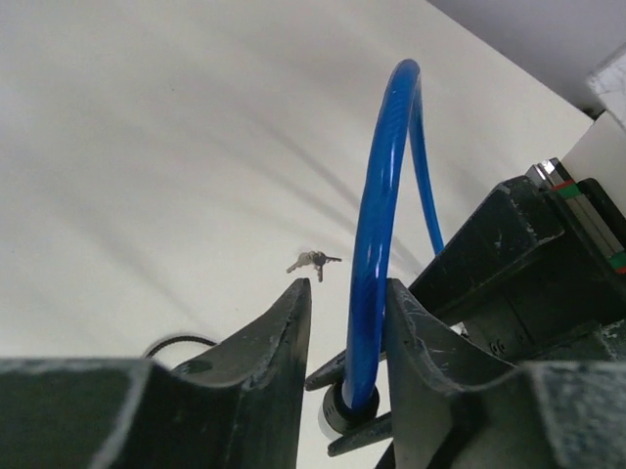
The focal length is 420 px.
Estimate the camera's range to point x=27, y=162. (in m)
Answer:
0.483 m from the camera.
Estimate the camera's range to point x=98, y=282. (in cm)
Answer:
The camera is 44.0 cm from point x=98, y=282.
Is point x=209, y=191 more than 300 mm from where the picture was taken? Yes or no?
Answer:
Yes
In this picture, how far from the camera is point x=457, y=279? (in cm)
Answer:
It's about 13.7 cm away.
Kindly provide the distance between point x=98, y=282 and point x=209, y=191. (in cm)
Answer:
I get 14.6 cm.
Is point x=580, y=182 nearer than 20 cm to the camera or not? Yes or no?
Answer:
Yes
